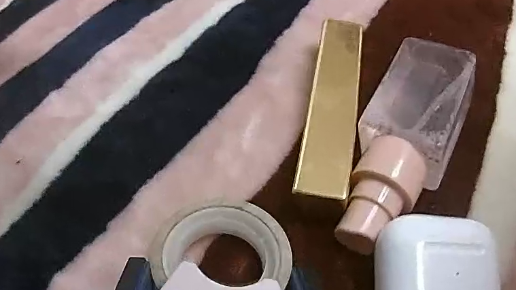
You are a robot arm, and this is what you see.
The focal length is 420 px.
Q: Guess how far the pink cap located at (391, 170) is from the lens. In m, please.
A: 0.126 m
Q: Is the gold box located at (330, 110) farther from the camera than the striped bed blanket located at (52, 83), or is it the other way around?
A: the striped bed blanket
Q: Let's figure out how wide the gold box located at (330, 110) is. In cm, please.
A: 1.9 cm
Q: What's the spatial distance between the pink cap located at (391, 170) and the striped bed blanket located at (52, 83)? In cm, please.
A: 15.4 cm
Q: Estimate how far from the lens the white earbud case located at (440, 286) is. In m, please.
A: 0.100 m
